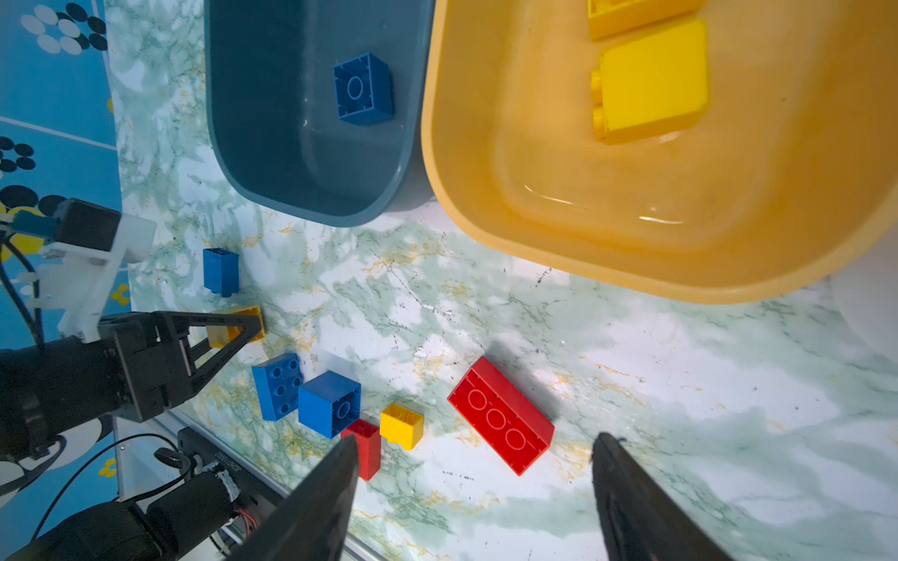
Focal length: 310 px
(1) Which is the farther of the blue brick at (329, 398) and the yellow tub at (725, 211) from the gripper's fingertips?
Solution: blue brick
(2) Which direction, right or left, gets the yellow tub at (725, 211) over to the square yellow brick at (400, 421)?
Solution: left
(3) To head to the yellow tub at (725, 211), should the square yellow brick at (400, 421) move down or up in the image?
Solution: up
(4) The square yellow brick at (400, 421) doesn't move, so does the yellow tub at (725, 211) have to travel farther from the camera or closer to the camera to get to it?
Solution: farther
